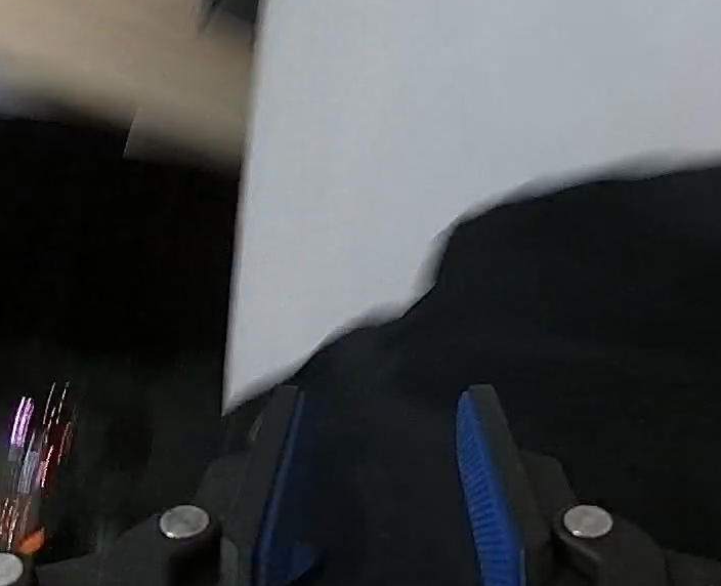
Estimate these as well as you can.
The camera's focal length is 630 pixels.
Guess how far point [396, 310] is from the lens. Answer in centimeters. 31.0 cm
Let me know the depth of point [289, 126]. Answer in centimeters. 55.2 cm
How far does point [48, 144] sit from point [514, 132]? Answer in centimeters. 122.3 cm
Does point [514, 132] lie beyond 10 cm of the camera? yes
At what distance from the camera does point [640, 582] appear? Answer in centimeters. 6.6 cm
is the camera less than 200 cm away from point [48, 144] yes
